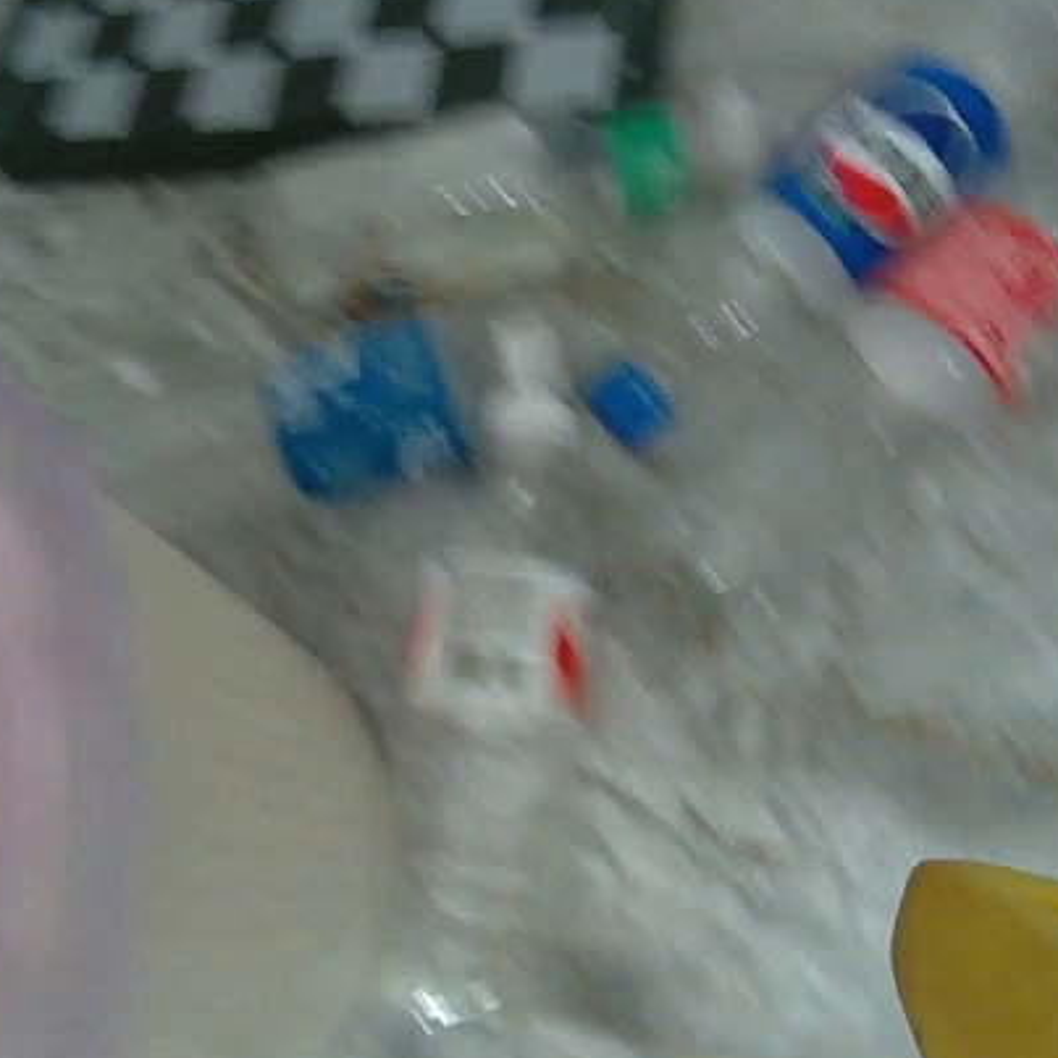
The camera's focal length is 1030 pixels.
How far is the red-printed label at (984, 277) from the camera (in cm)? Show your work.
Actual size ≈ 4.8 cm
Edge pixels: (936, 236), (1048, 332)
Apparent size = √((1048 - 936)² + (332 - 236)²) = 148 px
Distance from the camera = focal length · actual size / apparent size = 1030 · 4.8 / 148 = 33.4 cm
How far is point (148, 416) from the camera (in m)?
0.497
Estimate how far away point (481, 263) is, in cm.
43.3
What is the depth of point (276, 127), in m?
0.478
